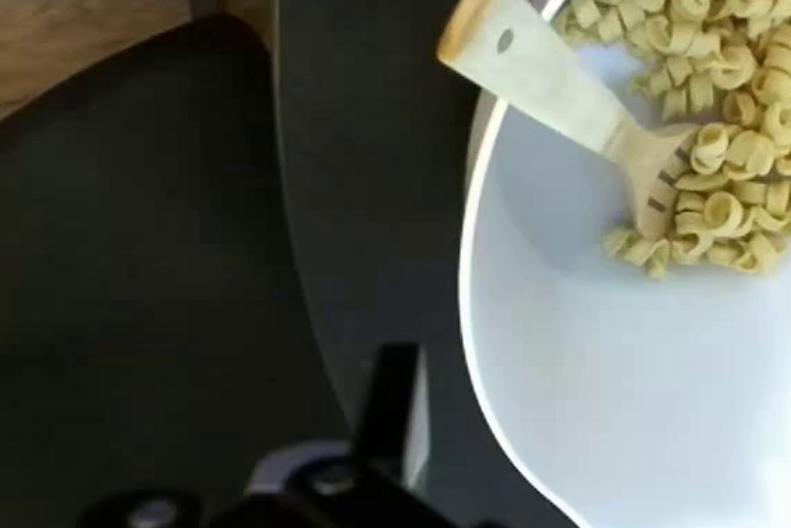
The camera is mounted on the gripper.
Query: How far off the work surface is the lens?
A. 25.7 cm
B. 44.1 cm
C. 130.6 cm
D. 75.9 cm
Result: B
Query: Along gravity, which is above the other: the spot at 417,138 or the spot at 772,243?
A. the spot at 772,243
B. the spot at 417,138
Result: A
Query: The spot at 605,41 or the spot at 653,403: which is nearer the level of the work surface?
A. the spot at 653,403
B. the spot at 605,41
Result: B
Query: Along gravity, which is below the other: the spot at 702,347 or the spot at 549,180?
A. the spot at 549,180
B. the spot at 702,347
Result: A
